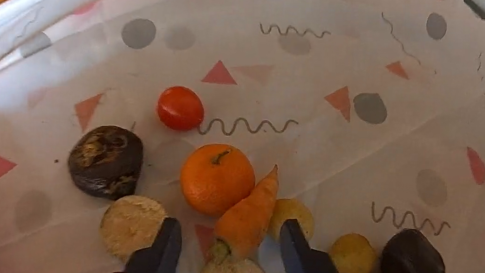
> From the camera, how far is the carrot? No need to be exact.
12cm
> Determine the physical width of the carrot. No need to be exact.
2cm
